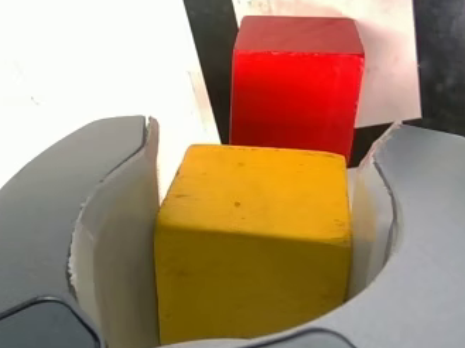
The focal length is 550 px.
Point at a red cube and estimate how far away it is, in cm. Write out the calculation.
Position in the image: (297, 64)
Edges: (232, 73), (359, 91)
Apparent size = √((359 − 232)² + (91 − 73)²) = 128 px
Actual size ≈ 3.9 cm
Depth = focal length × actual size / apparent size = 550 × 3.9 / 128 = 16.8 cm
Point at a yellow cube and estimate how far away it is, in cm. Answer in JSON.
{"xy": [238, 266], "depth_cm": 10.8}
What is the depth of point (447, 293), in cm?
6.5
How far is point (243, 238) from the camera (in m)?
0.10
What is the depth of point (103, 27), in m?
0.22
